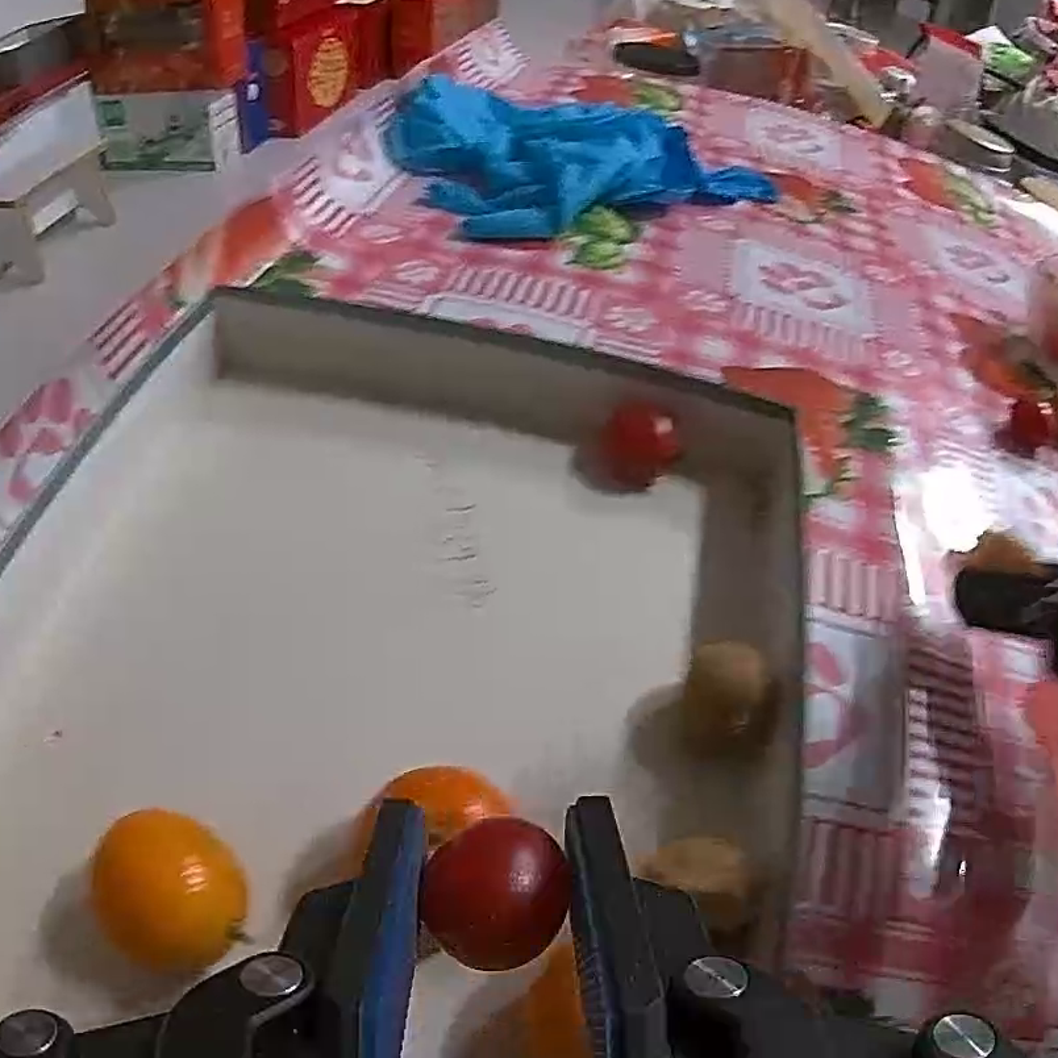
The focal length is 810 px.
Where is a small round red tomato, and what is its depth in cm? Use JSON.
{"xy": [491, 898], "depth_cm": 10.7}
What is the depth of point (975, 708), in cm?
22.5
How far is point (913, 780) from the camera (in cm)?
21.0
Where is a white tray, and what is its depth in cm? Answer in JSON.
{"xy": [330, 559], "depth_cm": 23.5}
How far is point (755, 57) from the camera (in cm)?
66.1
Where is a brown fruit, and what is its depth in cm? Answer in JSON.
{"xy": [711, 867], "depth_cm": 16.6}
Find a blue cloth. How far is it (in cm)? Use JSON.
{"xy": [521, 173], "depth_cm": 37.8}
